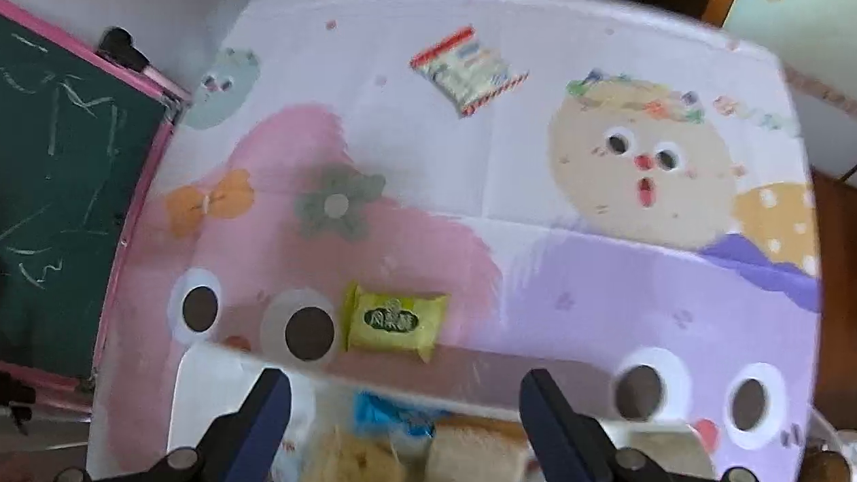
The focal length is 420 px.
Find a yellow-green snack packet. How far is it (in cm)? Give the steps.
Position in the image: (401, 323)
Opposite edges: (389, 350), (397, 295)
Span in pixels = √((397 − 389)² + (350 − 295)²) = 56 px
Physical span ≈ 3.7 cm
Depth = focal length × physical span / span in pixels = 420 × 3.7 / 56 = 27.8 cm
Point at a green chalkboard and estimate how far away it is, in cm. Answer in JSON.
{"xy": [57, 139], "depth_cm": 42.9}
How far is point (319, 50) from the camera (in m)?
0.381
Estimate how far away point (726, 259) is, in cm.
24.8
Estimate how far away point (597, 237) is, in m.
0.276
